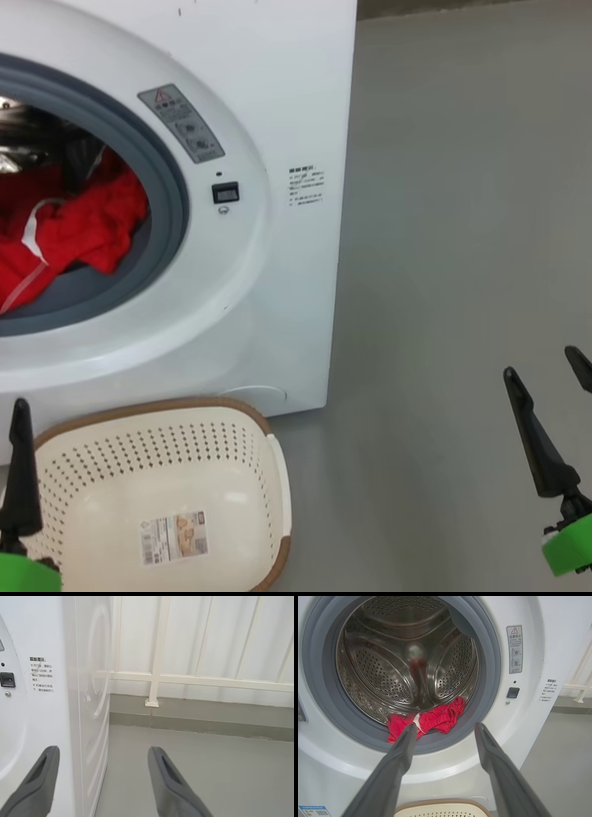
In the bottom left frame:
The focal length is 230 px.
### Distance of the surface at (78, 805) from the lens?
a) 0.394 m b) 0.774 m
a

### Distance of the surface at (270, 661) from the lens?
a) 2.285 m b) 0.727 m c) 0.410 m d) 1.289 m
d

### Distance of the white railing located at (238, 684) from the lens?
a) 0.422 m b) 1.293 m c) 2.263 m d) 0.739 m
b

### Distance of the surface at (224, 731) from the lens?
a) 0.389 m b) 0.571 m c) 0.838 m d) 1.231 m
d

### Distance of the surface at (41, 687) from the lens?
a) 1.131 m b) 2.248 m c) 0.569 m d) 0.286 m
d

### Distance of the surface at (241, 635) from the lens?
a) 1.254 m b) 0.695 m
a

